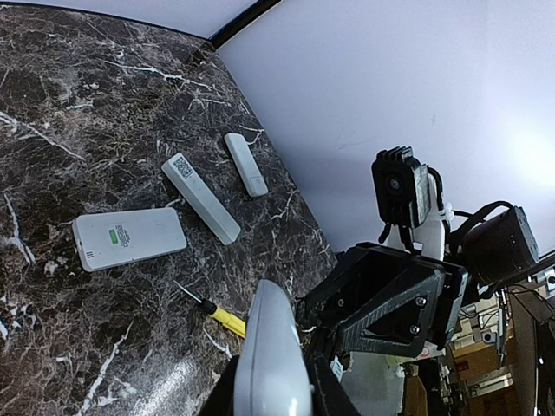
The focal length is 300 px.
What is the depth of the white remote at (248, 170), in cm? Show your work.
True size ~ 13.2 cm
Edge pixels: (232, 133), (260, 195)
Size in pixels = sqrt((260 - 232)**2 + (195 - 133)**2) = 68 px
Depth = focal length * true size / size in pixels = 300 * 13.2 / 68 = 58.2 cm
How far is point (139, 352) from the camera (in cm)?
25.5
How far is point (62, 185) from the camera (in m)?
0.256
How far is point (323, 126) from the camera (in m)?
0.753
